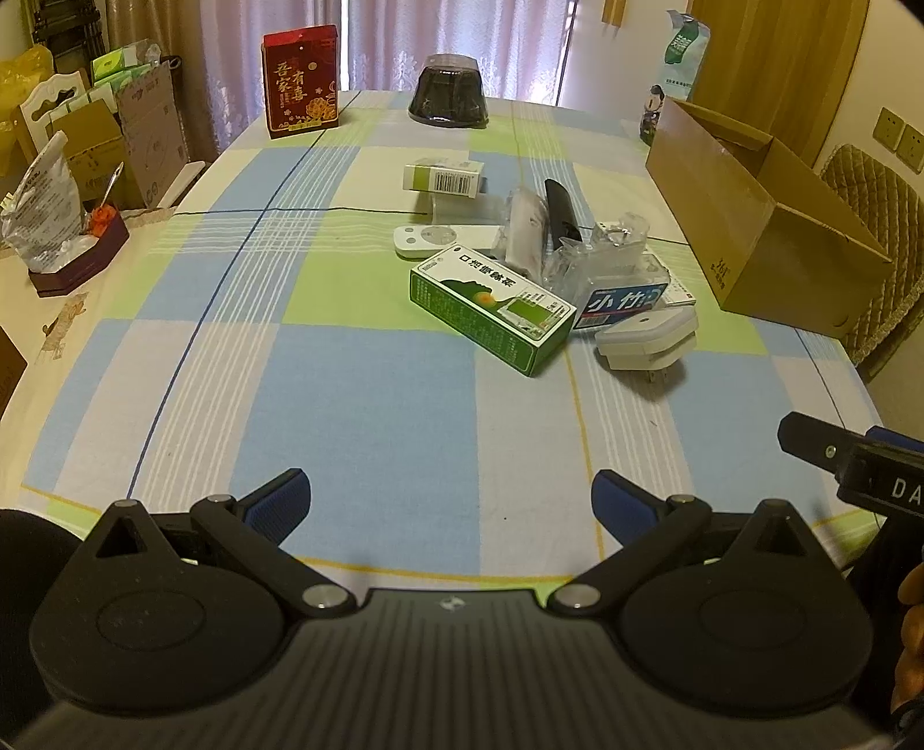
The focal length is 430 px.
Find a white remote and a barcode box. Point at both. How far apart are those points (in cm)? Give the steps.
White remote: at (415, 240), depth ≈ 36.4 cm
Barcode box: at (431, 175), depth ≈ 36.8 cm
Offset across the image ≈ 6.7 cm
Depth offset = 36.8 - 36.4 = 0.4 cm
Total distance = sqrt(offset across the image^2 + depth offset^2) = sqrt(6.7^2 + 0.4^2) = 6.7 cm
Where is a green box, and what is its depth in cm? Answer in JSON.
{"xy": [492, 306], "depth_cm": 29.3}
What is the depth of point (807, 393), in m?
0.31
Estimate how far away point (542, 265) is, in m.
0.36
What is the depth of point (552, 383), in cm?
29.3
